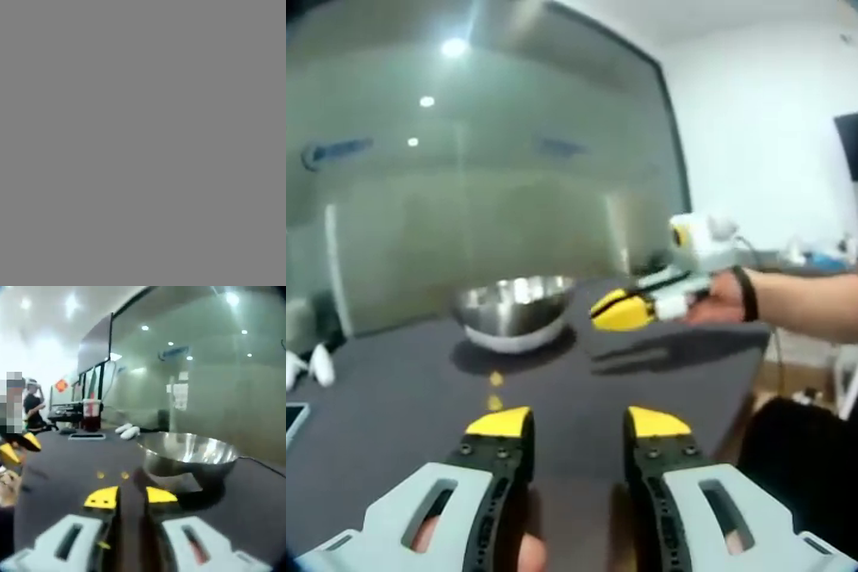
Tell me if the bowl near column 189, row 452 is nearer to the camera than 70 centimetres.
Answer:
Yes.
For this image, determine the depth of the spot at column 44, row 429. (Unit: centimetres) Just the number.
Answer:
150.2
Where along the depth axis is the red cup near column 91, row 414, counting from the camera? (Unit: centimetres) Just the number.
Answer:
63.7
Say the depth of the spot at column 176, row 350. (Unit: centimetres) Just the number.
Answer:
65.0
